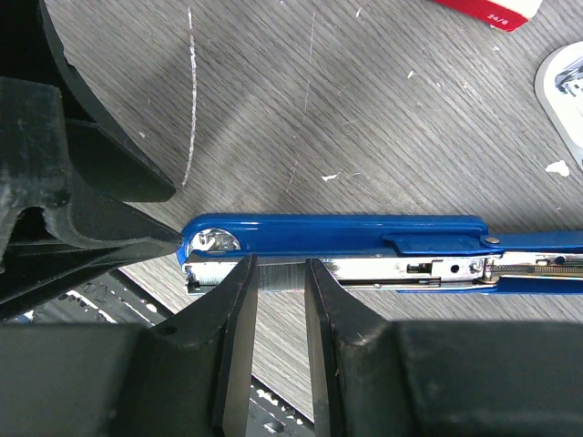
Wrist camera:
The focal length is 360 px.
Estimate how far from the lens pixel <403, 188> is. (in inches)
Around 6.8 inches.
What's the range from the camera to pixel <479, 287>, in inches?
6.2 inches or so.
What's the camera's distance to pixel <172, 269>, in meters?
It's 0.193 meters away.
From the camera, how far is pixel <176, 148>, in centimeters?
Around 17.4 centimeters.
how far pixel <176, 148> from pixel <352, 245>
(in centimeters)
Around 9.8 centimeters, point to point.
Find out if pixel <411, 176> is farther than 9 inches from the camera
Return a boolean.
False
